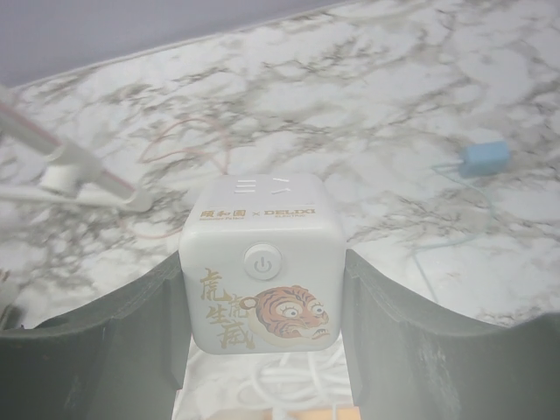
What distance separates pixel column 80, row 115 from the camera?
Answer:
61.7 centimeters
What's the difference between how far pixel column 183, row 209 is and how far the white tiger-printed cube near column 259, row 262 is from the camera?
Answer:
39.6 centimeters
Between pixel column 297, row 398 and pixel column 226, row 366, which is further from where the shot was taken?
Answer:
pixel column 226, row 366
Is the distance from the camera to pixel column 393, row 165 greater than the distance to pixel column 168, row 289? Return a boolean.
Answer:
true
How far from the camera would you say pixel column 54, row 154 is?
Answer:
34.7 centimeters
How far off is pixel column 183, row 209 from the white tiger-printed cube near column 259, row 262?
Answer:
42.0 centimeters
